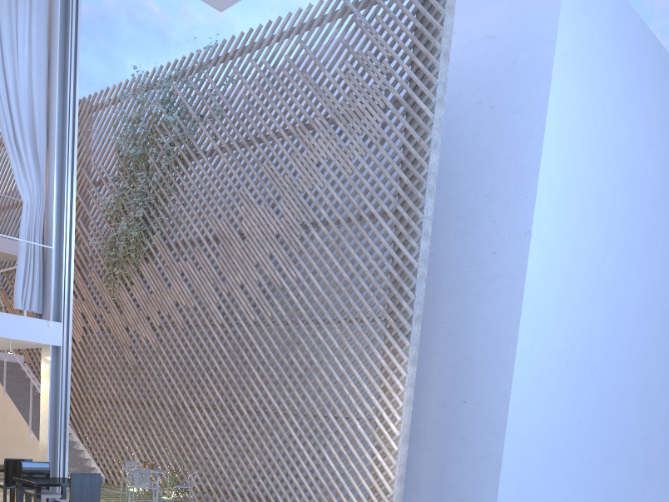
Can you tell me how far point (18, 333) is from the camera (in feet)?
15.9

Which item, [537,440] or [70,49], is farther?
[537,440]

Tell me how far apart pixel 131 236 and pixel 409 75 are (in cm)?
322

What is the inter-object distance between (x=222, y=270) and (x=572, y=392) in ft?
11.2

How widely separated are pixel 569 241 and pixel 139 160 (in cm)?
430

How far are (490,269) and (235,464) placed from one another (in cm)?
276

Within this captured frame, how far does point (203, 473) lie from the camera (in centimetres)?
630

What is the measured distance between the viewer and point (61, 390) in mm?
4988

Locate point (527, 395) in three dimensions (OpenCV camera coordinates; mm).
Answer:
(1648, 1148, 5890)

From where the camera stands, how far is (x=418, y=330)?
18.0ft

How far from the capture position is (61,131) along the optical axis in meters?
5.44

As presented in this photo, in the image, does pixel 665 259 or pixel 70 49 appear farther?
pixel 665 259

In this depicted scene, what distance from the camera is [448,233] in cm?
657

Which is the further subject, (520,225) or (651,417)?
(651,417)

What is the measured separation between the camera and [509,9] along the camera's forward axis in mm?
6722

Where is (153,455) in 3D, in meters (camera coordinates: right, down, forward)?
(-1.85, 1.95, 6.79)

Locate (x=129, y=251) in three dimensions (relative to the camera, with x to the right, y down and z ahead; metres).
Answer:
(-2.14, 0.01, 7.68)

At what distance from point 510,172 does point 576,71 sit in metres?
0.93

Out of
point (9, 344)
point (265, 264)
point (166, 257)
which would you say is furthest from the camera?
point (166, 257)

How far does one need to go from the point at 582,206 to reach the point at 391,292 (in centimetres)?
210

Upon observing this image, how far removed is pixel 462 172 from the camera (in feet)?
21.8

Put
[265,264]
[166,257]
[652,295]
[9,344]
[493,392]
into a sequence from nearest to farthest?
[9,344] → [493,392] → [265,264] → [166,257] → [652,295]

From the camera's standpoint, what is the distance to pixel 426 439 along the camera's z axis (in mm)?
6134
